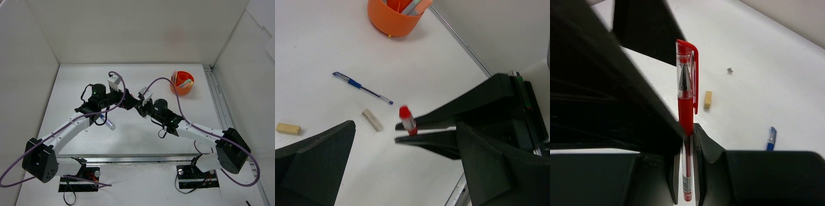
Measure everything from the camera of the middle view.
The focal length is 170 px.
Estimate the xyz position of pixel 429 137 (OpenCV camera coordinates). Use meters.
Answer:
(0.017, 0.030, 0.156)

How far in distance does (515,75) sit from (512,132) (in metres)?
0.047

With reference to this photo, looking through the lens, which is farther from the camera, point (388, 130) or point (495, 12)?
point (495, 12)

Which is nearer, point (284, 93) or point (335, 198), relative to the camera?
point (335, 198)

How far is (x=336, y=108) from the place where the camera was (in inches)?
13.74

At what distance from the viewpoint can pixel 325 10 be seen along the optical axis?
0.425 m

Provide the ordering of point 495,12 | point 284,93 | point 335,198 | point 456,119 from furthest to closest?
point 495,12 > point 284,93 > point 456,119 > point 335,198

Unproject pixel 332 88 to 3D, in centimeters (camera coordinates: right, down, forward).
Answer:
(-16.9, -3.8, 36.1)

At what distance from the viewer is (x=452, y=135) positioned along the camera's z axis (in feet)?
0.485

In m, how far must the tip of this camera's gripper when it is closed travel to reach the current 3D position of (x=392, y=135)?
0.240

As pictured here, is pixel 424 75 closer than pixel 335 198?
No

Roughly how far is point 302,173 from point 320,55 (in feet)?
1.192

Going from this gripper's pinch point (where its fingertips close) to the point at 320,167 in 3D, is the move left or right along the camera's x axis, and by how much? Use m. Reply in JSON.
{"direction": "left", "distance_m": 0.046}

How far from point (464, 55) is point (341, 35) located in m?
0.420

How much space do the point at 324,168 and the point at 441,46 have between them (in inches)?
22.01

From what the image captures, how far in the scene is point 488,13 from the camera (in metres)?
0.625

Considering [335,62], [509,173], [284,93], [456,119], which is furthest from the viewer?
[335,62]

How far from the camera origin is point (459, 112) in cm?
14.7

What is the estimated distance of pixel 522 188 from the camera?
0.203 feet

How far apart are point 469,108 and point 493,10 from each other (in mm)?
639

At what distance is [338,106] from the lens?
352 mm

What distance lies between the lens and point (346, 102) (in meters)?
0.363

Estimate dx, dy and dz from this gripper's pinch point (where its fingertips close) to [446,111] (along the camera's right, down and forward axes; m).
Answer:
(0.039, -0.011, 0.006)

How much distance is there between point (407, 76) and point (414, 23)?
0.146 meters

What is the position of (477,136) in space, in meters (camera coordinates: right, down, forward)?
(0.042, 0.019, 0.106)

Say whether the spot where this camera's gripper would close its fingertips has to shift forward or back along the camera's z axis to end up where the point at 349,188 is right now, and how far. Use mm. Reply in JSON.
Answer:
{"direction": "forward", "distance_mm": 158}

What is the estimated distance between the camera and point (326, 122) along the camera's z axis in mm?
331
